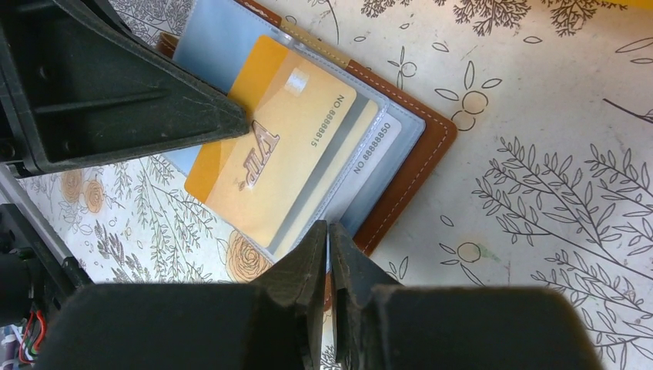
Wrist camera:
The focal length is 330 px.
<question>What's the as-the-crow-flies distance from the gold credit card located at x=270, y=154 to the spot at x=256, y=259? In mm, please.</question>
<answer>65mm or so.</answer>
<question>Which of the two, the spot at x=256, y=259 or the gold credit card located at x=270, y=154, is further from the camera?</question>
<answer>the spot at x=256, y=259</answer>
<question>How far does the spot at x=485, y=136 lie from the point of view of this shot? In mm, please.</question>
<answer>I'd say 128mm.</answer>
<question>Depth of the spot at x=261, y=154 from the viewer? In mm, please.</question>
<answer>I'd estimate 153mm.</answer>
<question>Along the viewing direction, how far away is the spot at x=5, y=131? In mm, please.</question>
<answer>About 129mm.</answer>
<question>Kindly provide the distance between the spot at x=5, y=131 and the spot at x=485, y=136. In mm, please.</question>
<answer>Estimated: 187mm.</answer>
